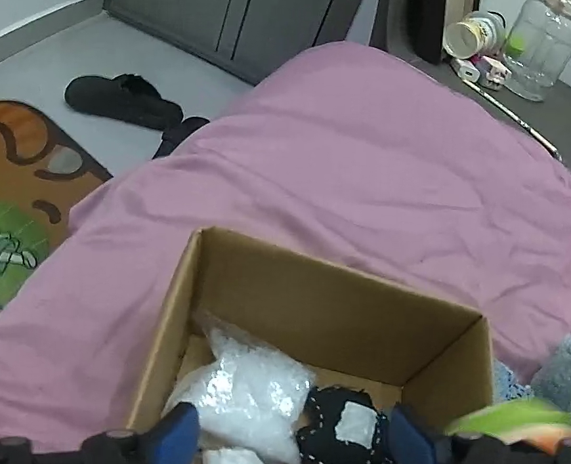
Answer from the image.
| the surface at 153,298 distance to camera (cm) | 28.8 |
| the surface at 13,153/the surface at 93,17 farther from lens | surface at 93,17 |
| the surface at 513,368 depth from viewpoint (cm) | 33.5 |
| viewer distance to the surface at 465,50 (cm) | 72.9 |
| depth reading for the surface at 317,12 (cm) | 112.5 |
